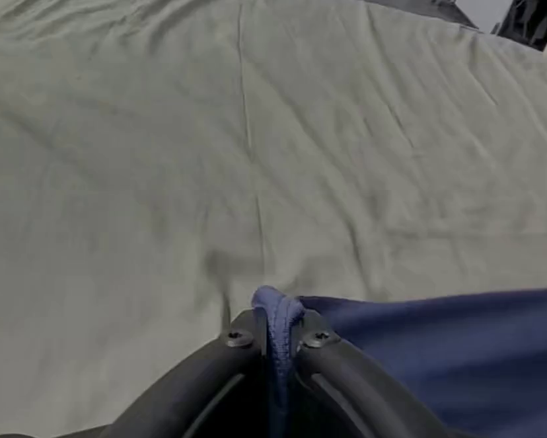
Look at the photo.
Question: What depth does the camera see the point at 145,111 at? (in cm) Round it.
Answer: 39 centimetres.

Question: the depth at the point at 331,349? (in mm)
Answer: 88 millimetres.

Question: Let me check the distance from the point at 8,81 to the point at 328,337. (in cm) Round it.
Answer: 49 centimetres.

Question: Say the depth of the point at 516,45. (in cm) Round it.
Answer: 96 centimetres.

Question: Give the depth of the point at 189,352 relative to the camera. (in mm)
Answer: 248 millimetres.

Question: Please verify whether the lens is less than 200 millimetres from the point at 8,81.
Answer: Nope.

